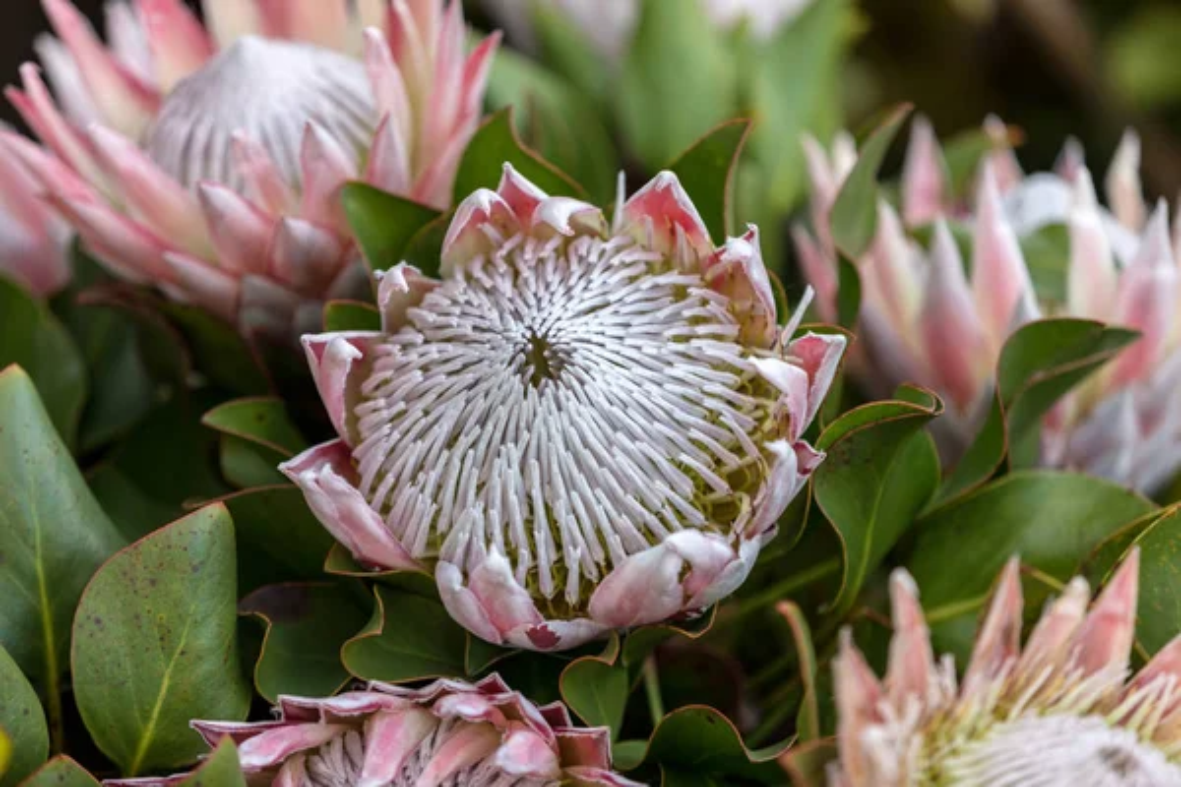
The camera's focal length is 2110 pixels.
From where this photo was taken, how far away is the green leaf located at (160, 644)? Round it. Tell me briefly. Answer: 0.55 m, roughly.
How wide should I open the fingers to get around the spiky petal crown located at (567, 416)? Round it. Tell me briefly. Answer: 0.14 m wide.
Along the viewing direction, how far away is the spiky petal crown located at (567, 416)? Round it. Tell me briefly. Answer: Its depth is about 0.53 m.
